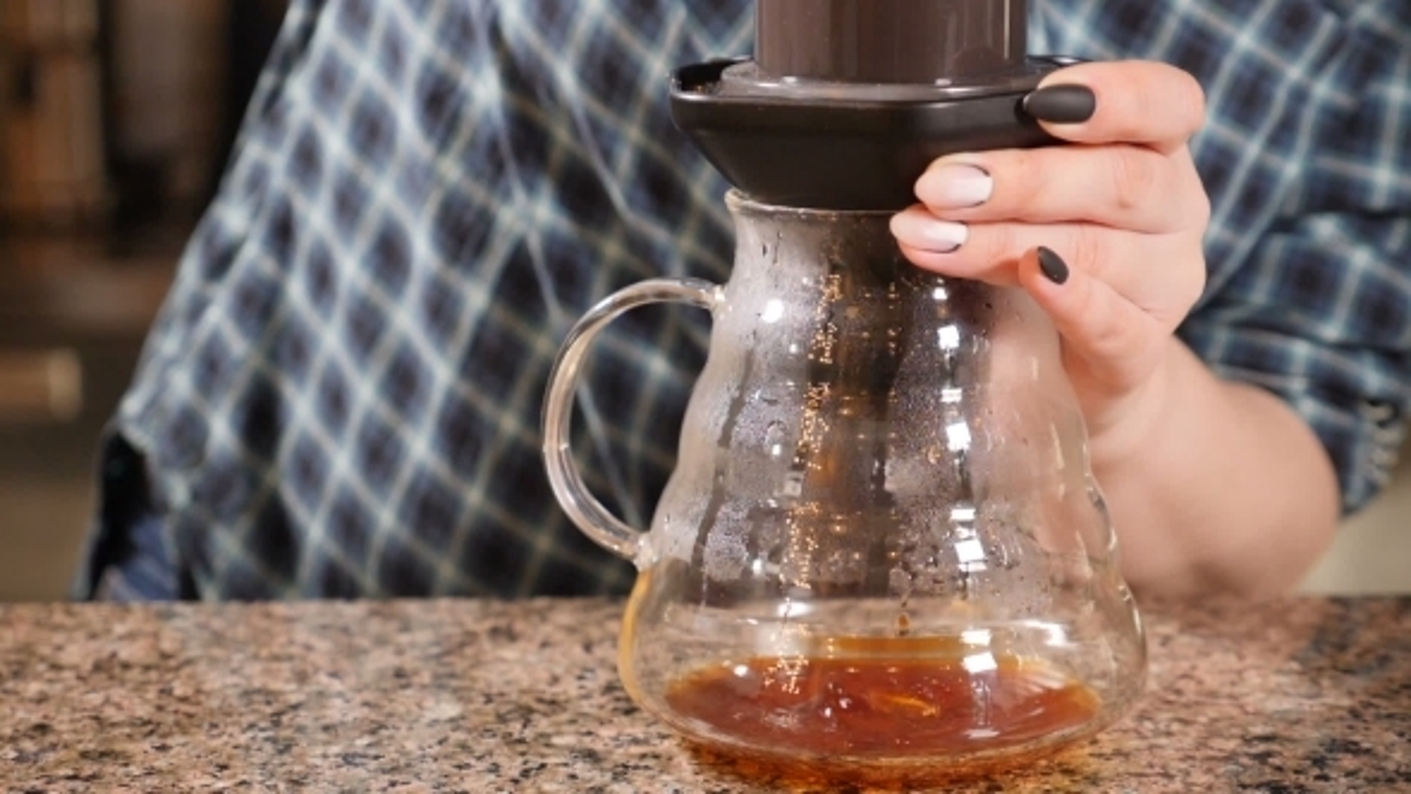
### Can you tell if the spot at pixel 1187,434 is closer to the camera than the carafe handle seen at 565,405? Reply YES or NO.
NO

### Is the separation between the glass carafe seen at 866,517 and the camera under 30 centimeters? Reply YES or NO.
NO

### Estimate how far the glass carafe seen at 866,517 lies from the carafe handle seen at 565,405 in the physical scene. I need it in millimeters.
79 millimeters

